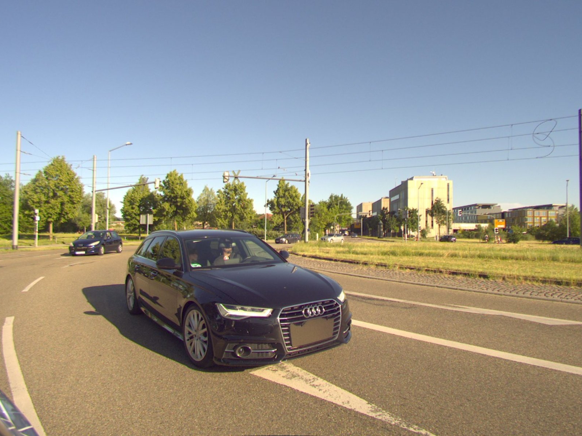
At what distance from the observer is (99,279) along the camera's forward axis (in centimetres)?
1057

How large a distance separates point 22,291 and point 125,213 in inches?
1804

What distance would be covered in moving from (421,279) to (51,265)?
14654 millimetres

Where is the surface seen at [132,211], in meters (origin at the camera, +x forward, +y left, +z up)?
(49.46, 21.83, 0.91)

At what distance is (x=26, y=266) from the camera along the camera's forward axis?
14.7 m

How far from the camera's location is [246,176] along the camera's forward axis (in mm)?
30985

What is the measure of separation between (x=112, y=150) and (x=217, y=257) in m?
36.0

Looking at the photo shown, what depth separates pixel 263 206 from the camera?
61137 millimetres

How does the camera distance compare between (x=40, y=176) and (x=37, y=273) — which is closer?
(x=37, y=273)

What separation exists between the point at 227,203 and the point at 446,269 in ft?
160

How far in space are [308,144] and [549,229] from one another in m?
58.8

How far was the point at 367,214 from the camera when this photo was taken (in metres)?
69.6

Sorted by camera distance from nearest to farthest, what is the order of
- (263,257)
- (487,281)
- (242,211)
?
(263,257)
(487,281)
(242,211)

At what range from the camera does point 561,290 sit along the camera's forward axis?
26.0 feet

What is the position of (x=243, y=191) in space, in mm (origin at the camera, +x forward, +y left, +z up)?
(55677, 7350, 4036)

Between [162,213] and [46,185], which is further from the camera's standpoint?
[162,213]

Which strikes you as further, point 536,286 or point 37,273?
point 37,273

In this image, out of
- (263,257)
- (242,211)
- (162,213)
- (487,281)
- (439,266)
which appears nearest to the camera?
(263,257)

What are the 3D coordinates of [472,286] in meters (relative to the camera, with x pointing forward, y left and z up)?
(8.93, -4.40, -1.61)

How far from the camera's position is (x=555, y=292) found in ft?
25.6

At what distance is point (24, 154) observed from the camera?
88.8 ft

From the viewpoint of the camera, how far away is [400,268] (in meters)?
12.1

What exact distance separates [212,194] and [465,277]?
55433mm
